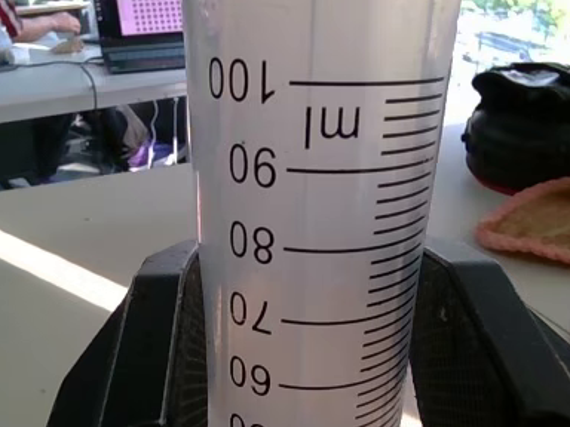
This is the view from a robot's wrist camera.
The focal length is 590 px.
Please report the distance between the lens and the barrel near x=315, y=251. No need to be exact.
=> 7 cm.
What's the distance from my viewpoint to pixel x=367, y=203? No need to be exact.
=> 7 cm.
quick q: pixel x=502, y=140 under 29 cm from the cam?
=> No.
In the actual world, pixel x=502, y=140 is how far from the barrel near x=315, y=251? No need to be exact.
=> 48 cm.
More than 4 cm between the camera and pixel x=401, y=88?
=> Yes.
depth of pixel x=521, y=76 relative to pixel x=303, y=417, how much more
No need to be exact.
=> 44 cm.
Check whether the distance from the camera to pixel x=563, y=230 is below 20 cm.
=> No.
